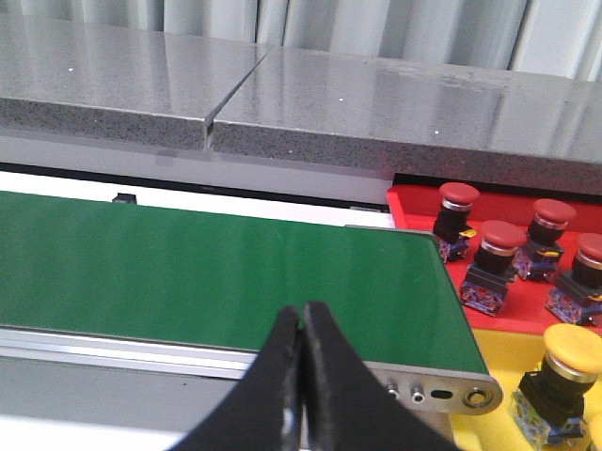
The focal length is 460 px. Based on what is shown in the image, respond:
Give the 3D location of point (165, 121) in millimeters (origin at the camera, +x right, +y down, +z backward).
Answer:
(-148, -104, -519)

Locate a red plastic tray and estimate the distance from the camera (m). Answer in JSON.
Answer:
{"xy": [420, 213], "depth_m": 0.562}

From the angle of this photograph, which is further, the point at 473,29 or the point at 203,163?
the point at 473,29

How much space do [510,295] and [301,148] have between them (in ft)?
0.858

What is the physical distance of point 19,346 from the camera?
0.254 m

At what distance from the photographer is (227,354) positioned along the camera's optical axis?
9.92 inches

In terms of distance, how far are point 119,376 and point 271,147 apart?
31.4 cm

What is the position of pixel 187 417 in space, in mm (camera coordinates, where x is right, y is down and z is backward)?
(-68, 125, -287)

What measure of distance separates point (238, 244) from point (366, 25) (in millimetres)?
885

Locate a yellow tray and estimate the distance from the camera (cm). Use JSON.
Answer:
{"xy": [502, 352], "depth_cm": 34.8}

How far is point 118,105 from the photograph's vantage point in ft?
1.736

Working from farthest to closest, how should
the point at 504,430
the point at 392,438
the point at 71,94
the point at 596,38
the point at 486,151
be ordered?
the point at 596,38 → the point at 71,94 → the point at 486,151 → the point at 504,430 → the point at 392,438

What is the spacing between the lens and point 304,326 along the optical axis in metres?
0.099

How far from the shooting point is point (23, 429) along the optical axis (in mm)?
274

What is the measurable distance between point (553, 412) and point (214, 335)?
20.8 cm

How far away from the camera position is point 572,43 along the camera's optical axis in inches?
39.59

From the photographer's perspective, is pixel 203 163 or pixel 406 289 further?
pixel 203 163

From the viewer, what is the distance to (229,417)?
68 millimetres

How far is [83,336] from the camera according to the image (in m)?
0.252
